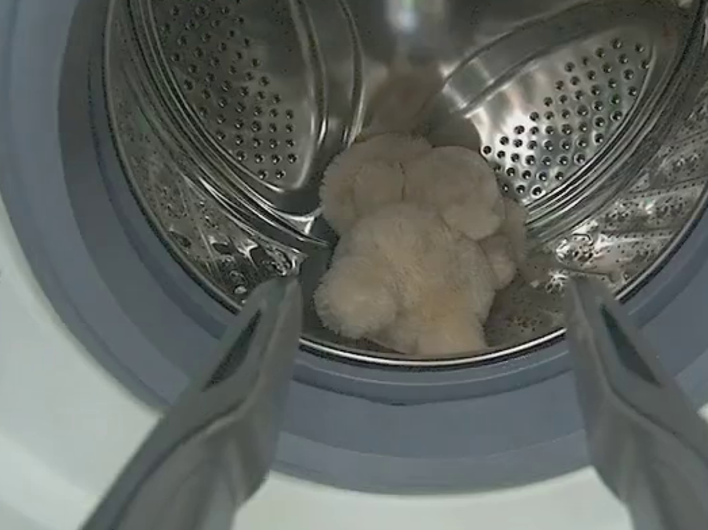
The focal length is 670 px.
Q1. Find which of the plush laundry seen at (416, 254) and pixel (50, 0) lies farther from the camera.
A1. The plush laundry seen at (416, 254)

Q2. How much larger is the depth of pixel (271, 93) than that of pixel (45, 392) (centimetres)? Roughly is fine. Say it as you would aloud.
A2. Thirty-one centimetres

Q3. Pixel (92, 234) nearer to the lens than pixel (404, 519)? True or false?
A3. True

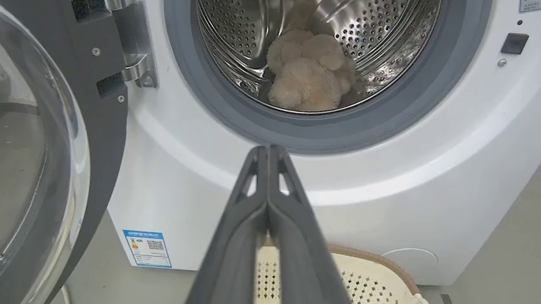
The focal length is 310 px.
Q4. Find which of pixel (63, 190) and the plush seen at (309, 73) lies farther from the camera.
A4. The plush seen at (309, 73)

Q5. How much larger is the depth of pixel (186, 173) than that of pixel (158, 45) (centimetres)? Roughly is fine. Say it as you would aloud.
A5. Nine centimetres

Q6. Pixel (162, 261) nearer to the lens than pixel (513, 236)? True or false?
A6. True

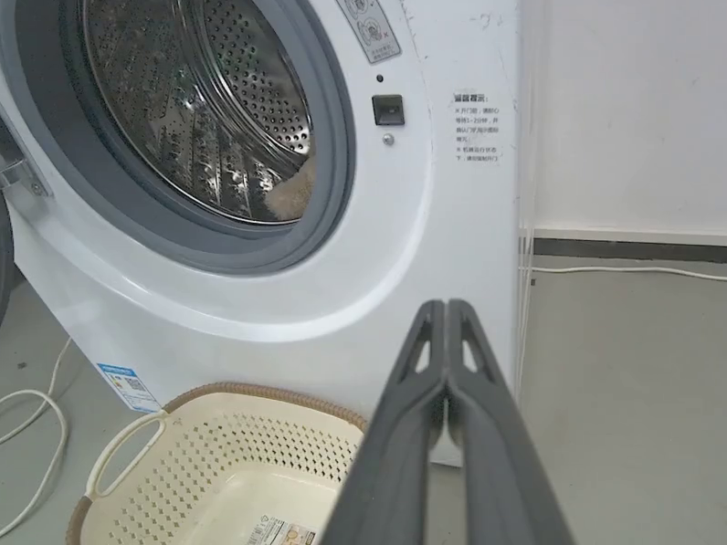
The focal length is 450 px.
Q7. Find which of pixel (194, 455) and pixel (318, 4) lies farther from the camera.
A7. Pixel (194, 455)

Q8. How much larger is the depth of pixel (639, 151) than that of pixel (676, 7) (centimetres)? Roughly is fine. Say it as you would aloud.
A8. Thirteen centimetres

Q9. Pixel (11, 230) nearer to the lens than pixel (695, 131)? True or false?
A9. True

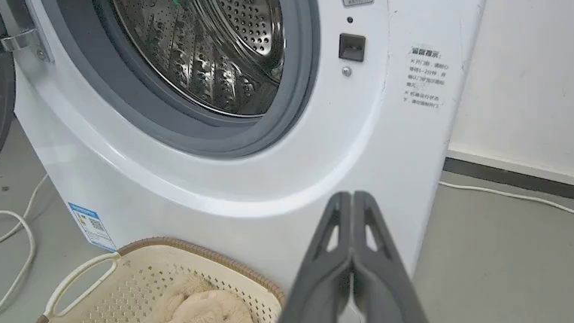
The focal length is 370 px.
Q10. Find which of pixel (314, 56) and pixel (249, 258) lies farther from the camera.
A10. Pixel (249, 258)

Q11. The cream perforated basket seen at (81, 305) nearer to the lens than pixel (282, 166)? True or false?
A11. False

